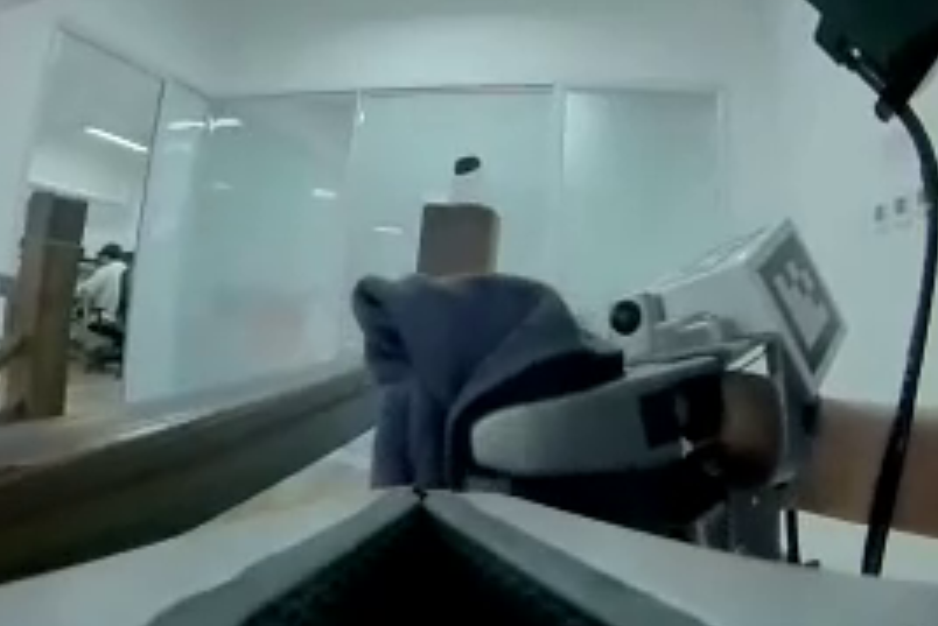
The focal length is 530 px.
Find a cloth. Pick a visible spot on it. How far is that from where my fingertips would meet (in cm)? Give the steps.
Where the fingertips would meet: pixel (451, 483), depth ≈ 11.0 cm
Cloth: pixel (449, 347), depth ≈ 17.6 cm
Ahead = object depth − fingertip depth = 17.6 − 11.0 = 6.6 cm
Right of the fingertips ≈ 0.4 cm
Down from the fingertips ≈ -1.7 cm
Distance = √(ahead² + right² + down²) = √(6.6² + 0.4² + (-1.7)²) = 6.8 cm
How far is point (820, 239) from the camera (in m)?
1.872
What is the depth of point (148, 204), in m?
3.258
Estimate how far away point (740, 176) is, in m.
2.572
